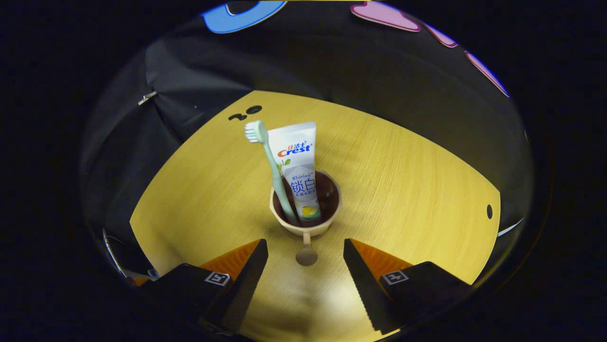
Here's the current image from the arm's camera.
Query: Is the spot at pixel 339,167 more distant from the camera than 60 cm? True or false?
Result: false
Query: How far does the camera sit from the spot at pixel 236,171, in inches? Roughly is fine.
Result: 12 in
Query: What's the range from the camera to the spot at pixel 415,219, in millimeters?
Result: 226 mm
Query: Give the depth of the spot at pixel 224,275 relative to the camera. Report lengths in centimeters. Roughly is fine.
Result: 7 cm
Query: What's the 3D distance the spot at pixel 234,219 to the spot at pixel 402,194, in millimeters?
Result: 330 mm
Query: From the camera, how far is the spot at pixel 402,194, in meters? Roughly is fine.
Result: 0.26 m
